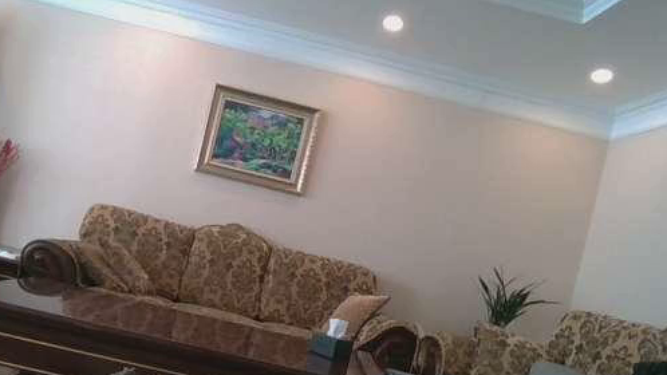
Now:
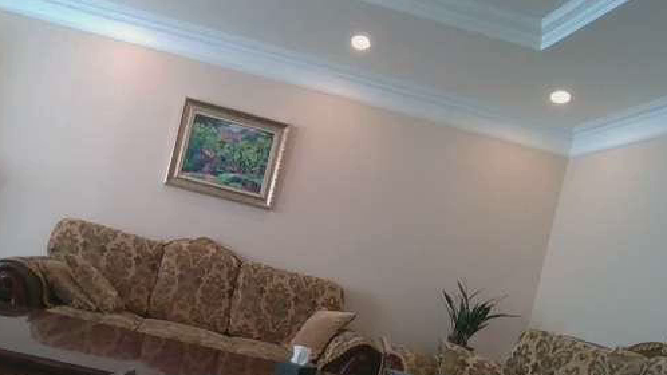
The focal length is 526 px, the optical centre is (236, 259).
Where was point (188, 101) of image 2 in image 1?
[218, 87]
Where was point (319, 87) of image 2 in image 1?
[350, 72]
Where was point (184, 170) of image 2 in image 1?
[214, 157]
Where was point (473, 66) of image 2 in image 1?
[509, 45]
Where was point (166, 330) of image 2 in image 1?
[198, 312]
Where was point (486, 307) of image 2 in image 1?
[524, 293]
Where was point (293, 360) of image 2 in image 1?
[330, 334]
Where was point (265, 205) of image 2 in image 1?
[296, 191]
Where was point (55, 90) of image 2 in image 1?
[87, 78]
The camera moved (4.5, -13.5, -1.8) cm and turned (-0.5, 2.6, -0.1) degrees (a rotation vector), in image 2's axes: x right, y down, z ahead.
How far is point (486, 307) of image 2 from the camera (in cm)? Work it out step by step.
Match in image 1: (524, 293)
Lens distortion: small
Without the rotation = (524, 293) rotated by (0.5, -2.6, 0.1) degrees = (494, 288)
Disparity in y = 288 - 307 = -19 px
Pixels from centre = 288 - 259 = 29 px
Depth = (focal length × move down - pixels from centre × move ahead) / disparity = (526 × (-13.5) - 29 × (-1.8)) / (-19) = (-7101 - (-52.2)) / (-19) = -7048.8 / (-19) = 371.0 cm
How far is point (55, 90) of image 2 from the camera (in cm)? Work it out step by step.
Match in image 1: (87, 78)
Lens distortion: small
Without the rotation = (87, 78) rotated by (0.5, -2.6, 0.1) degrees = (61, 70)
Disparity in y = 70 - 90 = -20 px
Pixels from centre = 70 - 259 = -189 px
Depth = (focal length × move down - pixels from centre × move ahead) / disparity = (526 × (-13.5) - (-189) × (-1.8)) / (-20) = (-7101 - 340.2) / (-20) = -7441.2 / (-20) = 372.1 cm
